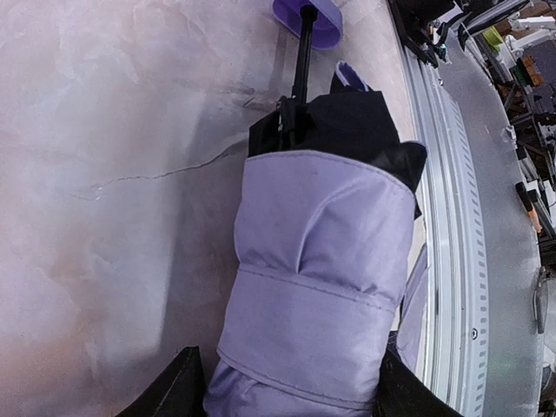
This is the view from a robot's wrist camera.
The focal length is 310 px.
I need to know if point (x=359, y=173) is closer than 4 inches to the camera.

yes

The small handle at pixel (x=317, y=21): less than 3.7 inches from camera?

no

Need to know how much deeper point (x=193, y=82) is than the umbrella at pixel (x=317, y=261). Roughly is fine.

About 2 inches further away.

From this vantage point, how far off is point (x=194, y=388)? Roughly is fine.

I'd say 3 inches.

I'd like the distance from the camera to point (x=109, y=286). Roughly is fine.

Estimated at 3 inches.

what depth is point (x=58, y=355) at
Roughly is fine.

Approximately 3 inches.

